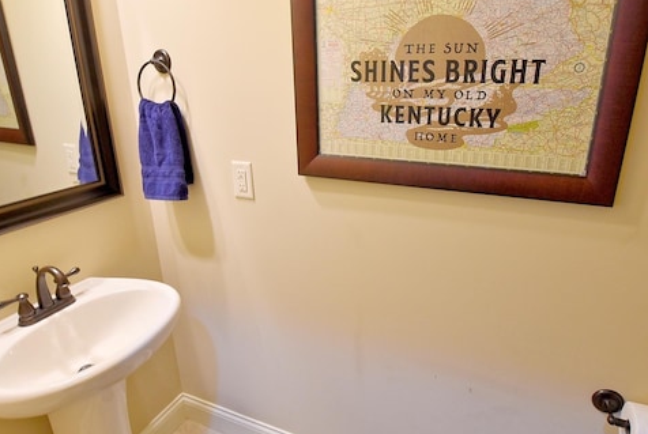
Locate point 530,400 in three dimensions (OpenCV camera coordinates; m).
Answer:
(0.59, 0.52, 1.09)

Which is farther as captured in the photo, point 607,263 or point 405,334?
point 405,334

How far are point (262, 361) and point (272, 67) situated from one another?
107cm

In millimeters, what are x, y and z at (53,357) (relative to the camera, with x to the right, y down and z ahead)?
(-775, 401, 1178)

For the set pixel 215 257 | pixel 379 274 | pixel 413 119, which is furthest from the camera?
pixel 215 257

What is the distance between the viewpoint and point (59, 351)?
3.90 ft

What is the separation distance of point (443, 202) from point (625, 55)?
19.5 inches

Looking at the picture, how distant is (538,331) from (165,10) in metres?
1.46

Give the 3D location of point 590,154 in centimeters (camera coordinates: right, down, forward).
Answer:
(59, -14, 83)

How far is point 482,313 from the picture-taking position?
108 cm

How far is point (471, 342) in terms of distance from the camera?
1116mm

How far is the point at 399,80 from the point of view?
3.15 ft

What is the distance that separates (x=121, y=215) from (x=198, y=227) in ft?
0.89

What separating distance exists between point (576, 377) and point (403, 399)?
1.70 feet

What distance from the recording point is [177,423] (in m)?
1.81

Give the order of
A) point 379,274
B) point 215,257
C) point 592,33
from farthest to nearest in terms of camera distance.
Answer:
point 215,257
point 379,274
point 592,33

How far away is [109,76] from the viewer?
1.34 metres

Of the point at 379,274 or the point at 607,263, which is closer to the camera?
the point at 607,263

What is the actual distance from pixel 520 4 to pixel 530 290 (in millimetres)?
689

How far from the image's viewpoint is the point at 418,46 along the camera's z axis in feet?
3.00

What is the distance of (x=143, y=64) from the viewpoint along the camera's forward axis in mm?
1322

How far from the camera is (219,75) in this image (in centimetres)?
122

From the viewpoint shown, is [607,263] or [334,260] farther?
[334,260]
